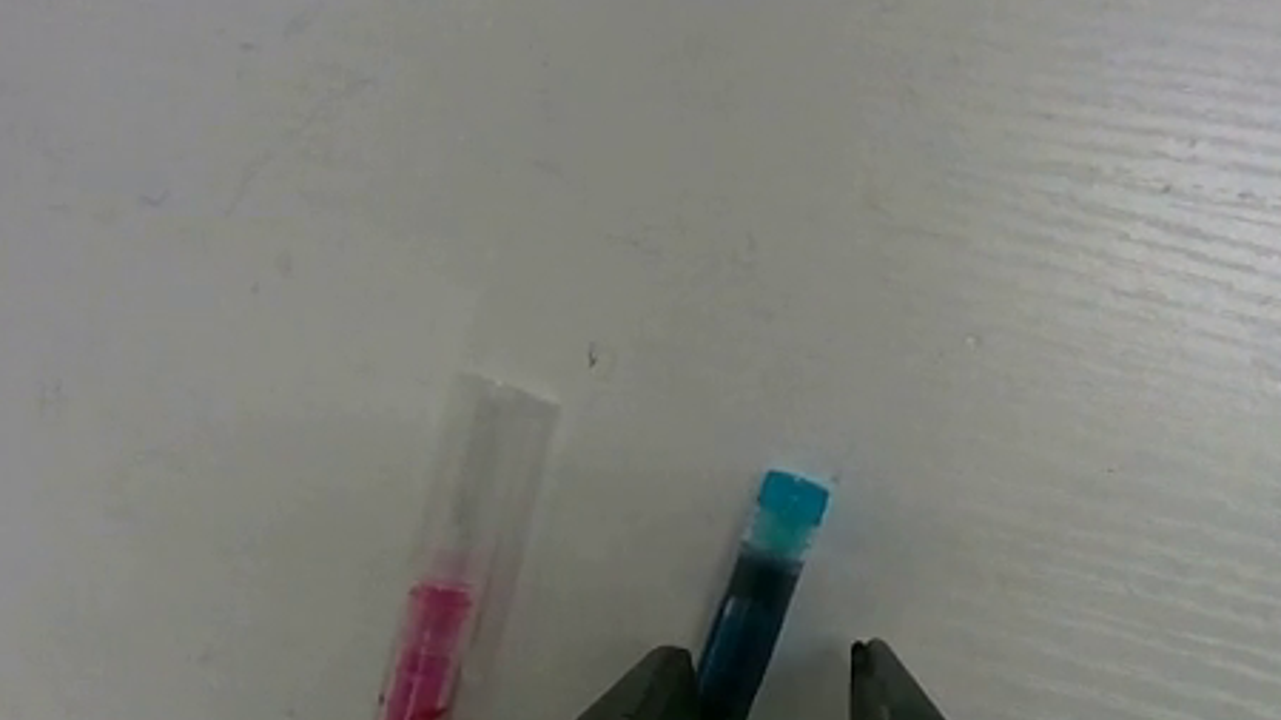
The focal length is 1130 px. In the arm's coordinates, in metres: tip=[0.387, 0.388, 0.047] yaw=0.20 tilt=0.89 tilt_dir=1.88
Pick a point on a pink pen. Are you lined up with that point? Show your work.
Pink pen: pixel (499, 428)
Spot straight below the gripper: (782, 658)
Gap right in the picture ≈ -0.041 m
Gap up in the picture ≈ 0.034 m
Picture right, in the arm's axes = (cos(yaw), sin(yaw)) = (cos(0.20), sin(0.20)) = (0.980, 0.199)
Picture up, in the arm's axes = (-sin(yaw), cos(yaw)) = (-0.199, 0.980)
Move = gap right * picture right + gap up * picture up = -0.041 * (0.980, 0.199) + 0.034 * (-0.199, 0.980) = (-0.047, 0.025) m
New position = tip + move = (0.387, 0.388) + (-0.047, 0.025) = (0.340, 0.413) m
Distance to move = sqrt((-0.047)^2 + 0.025^2) = 0.053 m
Lined up (within 0.02 m)? 0.053 >= 0.02, so no
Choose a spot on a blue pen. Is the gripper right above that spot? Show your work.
Blue pen: pixel (789, 505)
Spot straight below the gripper: (782, 658)
Gap right in the picture ≈ 0.001 m
Gap up in the picture ≈ 0.021 m
Picture right, in the arm's axes = (cos(yaw), sin(yaw)) = (cos(0.20), sin(0.20)) = (0.980, 0.199)
Picture up, in the arm's axes = (-sin(yaw), cos(yaw)) = (-0.199, 0.980)
Move = gap right * picture right + gap up * picture up = 0.001 * (0.980, 0.199) + 0.021 * (-0.199, 0.980) = (-0.003, 0.021) m
New position = tip + move = (0.387, 0.388) + (-0.003, 0.021) = (0.384, 0.409) m
Distance to move = sqrt((-0.003)^2 + 0.021^2) = 0.021 m
Lined up (within 0.02 m)? 0.021 >= 0.02, so no
